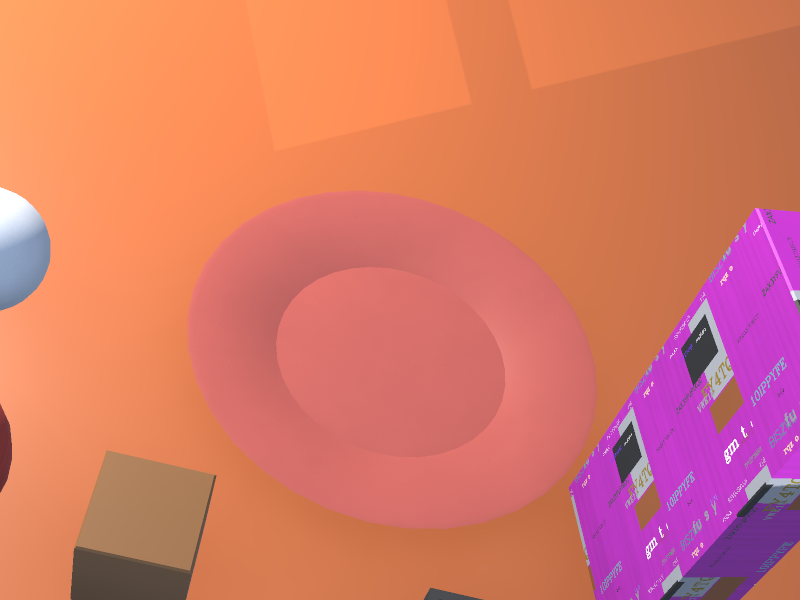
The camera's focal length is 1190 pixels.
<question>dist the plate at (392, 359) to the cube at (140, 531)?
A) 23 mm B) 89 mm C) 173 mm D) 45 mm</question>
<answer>C</answer>
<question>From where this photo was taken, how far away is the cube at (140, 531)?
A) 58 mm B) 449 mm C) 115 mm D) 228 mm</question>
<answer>B</answer>
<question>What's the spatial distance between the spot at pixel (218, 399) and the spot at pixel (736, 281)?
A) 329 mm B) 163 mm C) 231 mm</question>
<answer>C</answer>
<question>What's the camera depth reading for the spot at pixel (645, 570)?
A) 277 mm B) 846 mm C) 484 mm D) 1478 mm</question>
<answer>C</answer>
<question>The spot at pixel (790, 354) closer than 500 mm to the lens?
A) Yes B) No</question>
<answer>A</answer>
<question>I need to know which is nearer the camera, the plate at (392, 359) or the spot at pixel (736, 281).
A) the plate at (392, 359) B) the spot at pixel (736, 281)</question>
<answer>B</answer>
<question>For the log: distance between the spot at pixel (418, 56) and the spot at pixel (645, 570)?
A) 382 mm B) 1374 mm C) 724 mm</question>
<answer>A</answer>
